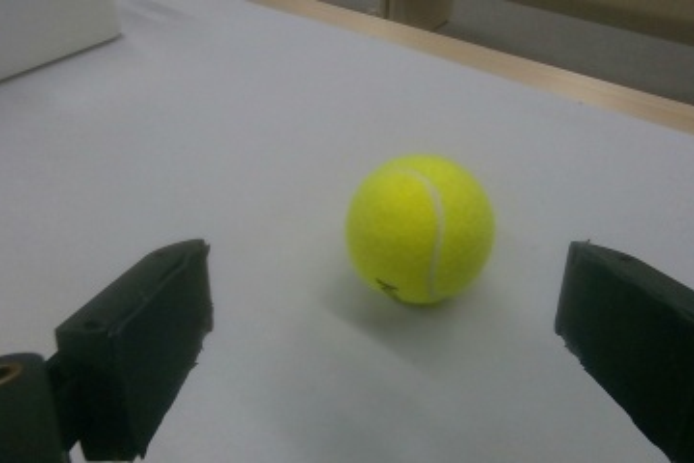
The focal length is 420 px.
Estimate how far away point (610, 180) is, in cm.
27.7
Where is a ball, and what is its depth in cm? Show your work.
Location: (421, 230)
Endpoints: (354, 195), (486, 261)
Span in the image = √((486 − 354)² + (261 − 195)²) = 148 px
True span ≈ 6.4 cm
Depth = focal length × true span ÷ span in the image = 420 × 6.4 ÷ 148 = 18.2 cm
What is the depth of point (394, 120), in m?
0.319
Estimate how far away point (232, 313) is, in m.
0.206
